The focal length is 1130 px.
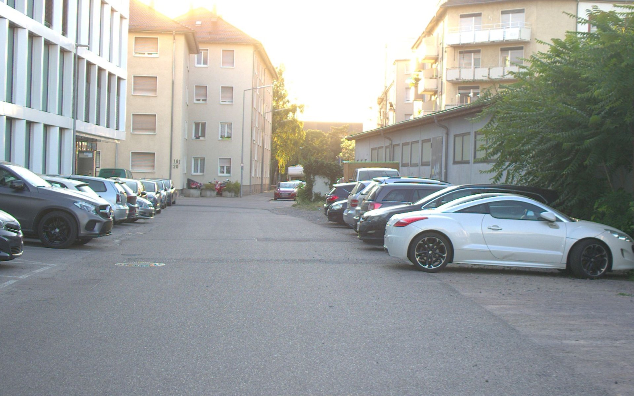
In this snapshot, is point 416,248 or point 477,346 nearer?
point 477,346

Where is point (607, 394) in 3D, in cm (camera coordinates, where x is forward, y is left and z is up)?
(799, -207, -141)

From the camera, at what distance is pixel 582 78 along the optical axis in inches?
874

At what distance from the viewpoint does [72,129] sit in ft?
166

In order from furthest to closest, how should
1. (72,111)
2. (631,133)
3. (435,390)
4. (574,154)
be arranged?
(72,111)
(574,154)
(631,133)
(435,390)

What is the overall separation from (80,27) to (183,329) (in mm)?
41450

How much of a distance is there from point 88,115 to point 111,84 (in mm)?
5601

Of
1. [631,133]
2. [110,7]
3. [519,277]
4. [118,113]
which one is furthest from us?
[118,113]

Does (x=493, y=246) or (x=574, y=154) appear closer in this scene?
(x=493, y=246)

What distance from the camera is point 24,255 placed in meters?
17.8

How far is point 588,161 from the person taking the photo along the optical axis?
21349 millimetres

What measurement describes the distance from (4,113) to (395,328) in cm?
3104

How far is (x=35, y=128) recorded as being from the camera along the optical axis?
141ft

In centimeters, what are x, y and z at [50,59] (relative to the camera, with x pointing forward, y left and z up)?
(4516, 1055, 534)

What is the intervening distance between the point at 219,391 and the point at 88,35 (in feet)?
154

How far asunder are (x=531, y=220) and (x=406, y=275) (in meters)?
2.60

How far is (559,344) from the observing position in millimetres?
10399

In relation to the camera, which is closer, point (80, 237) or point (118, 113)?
point (80, 237)

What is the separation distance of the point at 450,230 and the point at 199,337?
8.87m

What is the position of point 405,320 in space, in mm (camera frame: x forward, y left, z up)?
(12072, -962, -1339)

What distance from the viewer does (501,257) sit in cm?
1857

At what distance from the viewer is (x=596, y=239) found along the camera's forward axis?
18493mm

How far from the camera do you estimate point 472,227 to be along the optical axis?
1860cm
